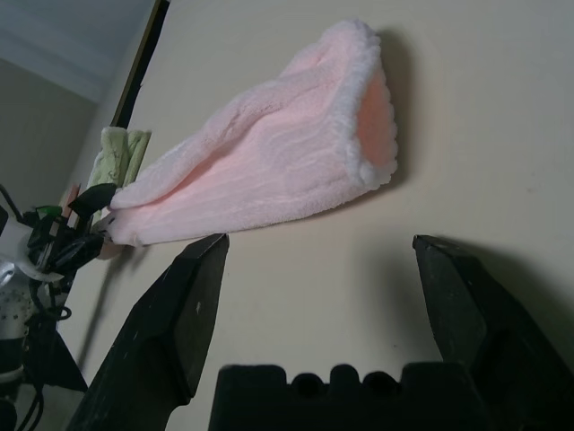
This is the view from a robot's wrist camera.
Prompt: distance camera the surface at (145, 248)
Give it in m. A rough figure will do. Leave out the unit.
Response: 0.42

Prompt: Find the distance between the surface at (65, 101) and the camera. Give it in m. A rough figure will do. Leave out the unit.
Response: 1.86

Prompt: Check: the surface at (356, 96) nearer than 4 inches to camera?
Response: no

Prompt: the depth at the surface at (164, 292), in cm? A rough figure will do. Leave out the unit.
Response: 9

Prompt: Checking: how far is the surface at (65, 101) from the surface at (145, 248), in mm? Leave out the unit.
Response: 1854

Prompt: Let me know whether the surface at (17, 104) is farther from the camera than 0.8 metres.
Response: yes

